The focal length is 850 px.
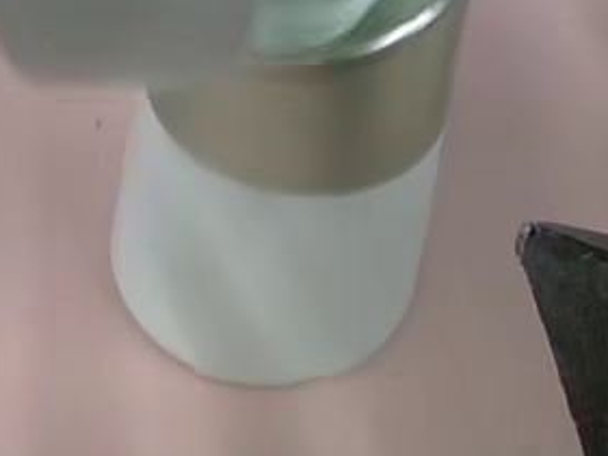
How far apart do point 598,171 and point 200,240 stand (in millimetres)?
128

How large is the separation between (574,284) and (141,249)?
11.9 centimetres

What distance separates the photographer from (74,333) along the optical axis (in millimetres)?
197

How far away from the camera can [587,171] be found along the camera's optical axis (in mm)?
251

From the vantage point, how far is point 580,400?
9.5cm

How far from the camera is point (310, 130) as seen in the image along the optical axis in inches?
6.05

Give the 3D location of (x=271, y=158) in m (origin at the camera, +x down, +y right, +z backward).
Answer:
(-0.013, -0.006, -0.160)

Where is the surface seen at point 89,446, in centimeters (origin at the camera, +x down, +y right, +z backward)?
(4.8, -4.7, -18.3)

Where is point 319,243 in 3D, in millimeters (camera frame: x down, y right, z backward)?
(3, 3, -176)

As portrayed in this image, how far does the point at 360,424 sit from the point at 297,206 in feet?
0.191

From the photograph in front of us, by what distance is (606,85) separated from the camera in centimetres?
27.5

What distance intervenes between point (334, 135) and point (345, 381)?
0.071 m

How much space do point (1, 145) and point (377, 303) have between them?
0.358 feet

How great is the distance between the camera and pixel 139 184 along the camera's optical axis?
18.7 centimetres

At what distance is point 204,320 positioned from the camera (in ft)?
0.632

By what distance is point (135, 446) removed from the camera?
7.27 inches

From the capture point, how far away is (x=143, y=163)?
18.2 centimetres
